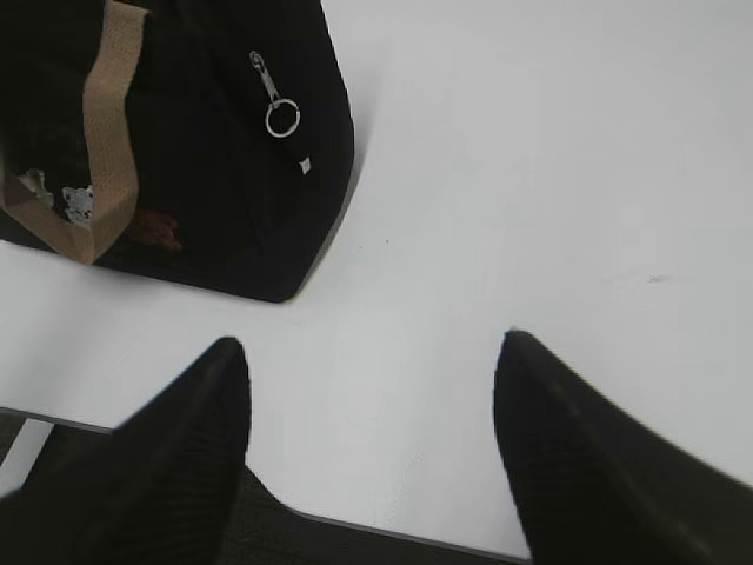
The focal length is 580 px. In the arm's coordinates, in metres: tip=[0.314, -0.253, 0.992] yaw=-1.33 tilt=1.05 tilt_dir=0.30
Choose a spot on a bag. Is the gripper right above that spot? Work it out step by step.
Bag: at (177, 130)
Where the gripper would land: (415, 557)
Offset right in the image ~ -0.105 m
Offset up in the image ~ 0.180 m
Image right, in the arm's axes = (cos(yaw), sin(yaw)) = (cos(-1.33), sin(-1.33)) = (0.238, -0.971)
Image up, in the arm's axes = (-sin(yaw), cos(yaw)) = (0.971, 0.238)
Move = offset right * image right + offset up * image up = -0.105 * (0.238, -0.971) + 0.180 * (0.971, 0.238) = (0.150, 0.145) m
Target = tip + move = (0.314, -0.253) + (0.150, 0.145) = (0.464, -0.108) m
Distance to move = sqrt(0.150**2 + 0.145**2) = 0.209 m
Lined up (within 0.02 m)? 0.209 >= 0.02, so no
